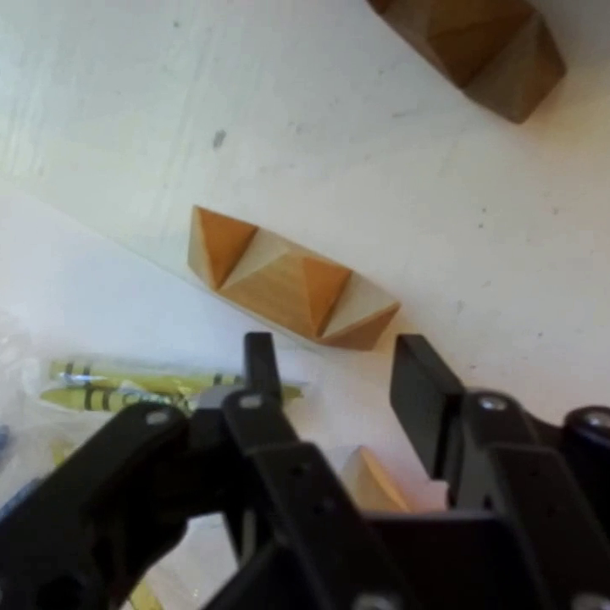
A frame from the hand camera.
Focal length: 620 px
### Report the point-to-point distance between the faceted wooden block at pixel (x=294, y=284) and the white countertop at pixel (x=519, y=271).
2.6 in.

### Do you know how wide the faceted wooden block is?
0.9 in.

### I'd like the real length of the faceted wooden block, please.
2.4 in.

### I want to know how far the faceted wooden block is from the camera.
6.8 in.

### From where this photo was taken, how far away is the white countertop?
7.0 in.

